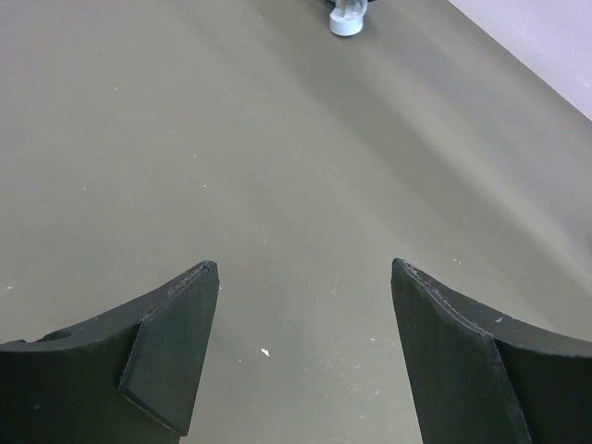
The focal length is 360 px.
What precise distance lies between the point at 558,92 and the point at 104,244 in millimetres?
617

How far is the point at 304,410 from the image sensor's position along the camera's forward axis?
0.747 ft

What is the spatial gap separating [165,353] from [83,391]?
0.114ft

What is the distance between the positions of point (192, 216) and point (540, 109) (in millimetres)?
454

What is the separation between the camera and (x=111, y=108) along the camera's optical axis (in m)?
0.285

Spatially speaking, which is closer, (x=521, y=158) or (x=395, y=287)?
(x=395, y=287)

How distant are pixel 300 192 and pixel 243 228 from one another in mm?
59

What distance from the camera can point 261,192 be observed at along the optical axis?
0.289 metres

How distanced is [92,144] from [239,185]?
0.112 meters

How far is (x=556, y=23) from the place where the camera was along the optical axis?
486mm

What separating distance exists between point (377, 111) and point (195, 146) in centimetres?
18.9

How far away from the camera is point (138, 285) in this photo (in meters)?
0.232

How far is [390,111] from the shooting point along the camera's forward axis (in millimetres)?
375

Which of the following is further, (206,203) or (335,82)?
(335,82)

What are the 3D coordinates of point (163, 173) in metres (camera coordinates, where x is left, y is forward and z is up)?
(0.104, 0.272, 0.037)

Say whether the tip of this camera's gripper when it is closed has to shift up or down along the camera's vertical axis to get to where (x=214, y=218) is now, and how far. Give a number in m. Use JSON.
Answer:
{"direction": "up", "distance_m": 0.022}

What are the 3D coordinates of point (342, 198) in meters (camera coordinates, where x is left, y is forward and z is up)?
(-0.036, 0.309, 0.021)

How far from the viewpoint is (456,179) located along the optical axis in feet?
1.173

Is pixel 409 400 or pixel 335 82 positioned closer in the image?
pixel 409 400

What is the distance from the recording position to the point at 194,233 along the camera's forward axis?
25.8 centimetres

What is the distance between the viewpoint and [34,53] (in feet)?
0.948

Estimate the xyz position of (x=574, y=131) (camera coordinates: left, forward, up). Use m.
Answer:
(-0.350, 0.456, 0.116)

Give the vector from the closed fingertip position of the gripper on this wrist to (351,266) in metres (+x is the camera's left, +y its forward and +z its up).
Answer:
(-0.039, 0.133, -0.015)

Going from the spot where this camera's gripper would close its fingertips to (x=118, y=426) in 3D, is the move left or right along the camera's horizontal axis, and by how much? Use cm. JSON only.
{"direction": "left", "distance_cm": 3.8}

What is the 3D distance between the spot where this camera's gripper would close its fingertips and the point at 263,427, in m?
0.127

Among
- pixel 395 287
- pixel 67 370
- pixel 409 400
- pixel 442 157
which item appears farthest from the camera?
pixel 442 157

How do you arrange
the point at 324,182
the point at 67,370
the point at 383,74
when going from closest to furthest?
the point at 67,370
the point at 324,182
the point at 383,74
